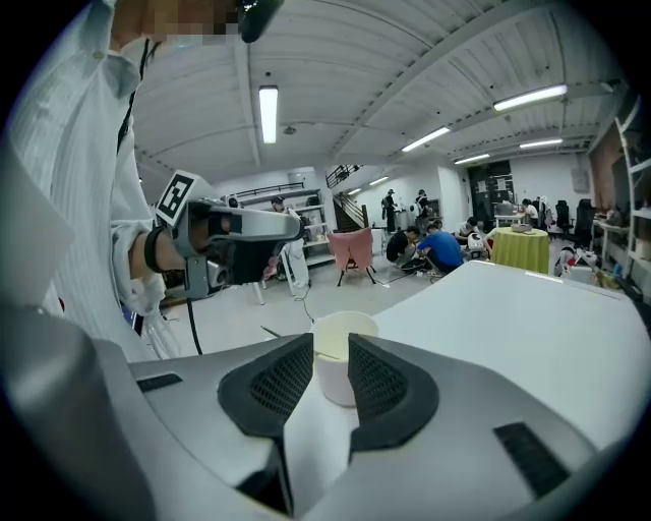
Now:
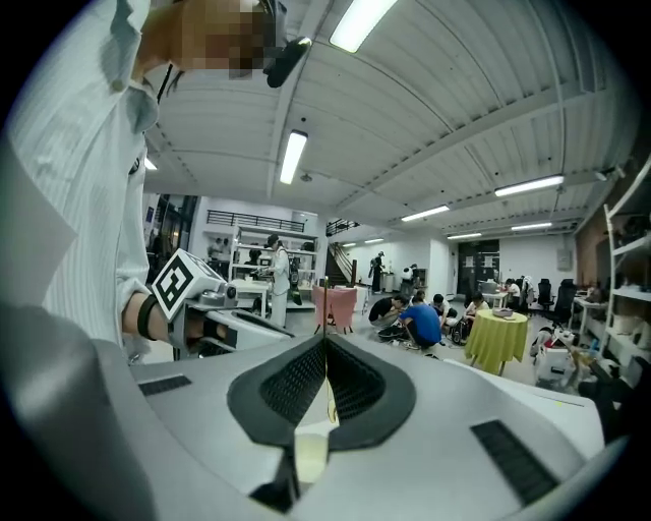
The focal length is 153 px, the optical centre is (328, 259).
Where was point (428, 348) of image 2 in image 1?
[450, 271]
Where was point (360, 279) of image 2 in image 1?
[373, 223]
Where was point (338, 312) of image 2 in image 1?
[357, 254]
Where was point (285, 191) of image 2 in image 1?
[273, 152]
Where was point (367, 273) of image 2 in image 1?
[380, 215]
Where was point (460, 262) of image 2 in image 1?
[472, 187]
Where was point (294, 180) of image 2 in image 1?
[278, 137]
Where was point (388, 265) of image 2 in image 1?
[399, 202]
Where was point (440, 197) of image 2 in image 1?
[438, 119]
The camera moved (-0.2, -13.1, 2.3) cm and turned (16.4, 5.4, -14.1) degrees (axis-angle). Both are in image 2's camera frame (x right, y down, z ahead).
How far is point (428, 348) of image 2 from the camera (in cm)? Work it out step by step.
In image 1: (450, 271)
Lens distortion: too large to triangulate
Depth by eye ≈ 193.6 cm
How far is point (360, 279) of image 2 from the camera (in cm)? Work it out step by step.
In image 1: (373, 223)
Lens distortion: small
Corrected for the turn = (373, 223) rotated by (-16.4, -5.4, 14.1) degrees = (359, 277)
Disparity in y = 277 - 279 = -2 px, too small to triangulate
Depth by eye ≈ 539.9 cm
